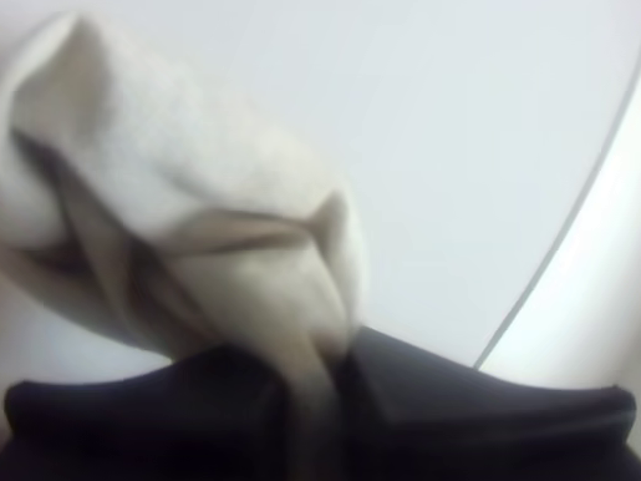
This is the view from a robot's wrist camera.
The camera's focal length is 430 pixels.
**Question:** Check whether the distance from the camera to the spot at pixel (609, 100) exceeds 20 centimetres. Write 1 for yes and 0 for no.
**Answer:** 1

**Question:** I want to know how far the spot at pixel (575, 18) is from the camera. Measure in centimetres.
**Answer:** Estimated at 40.9 centimetres.

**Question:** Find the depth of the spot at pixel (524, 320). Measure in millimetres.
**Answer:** Somewhere near 660 millimetres.

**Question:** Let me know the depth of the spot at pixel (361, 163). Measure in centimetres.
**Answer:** It's about 39.3 centimetres away.

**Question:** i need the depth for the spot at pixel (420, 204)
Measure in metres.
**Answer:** Looks like 0.446 metres.

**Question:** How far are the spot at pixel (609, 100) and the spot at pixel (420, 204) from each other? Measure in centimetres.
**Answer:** roughly 36.8 centimetres

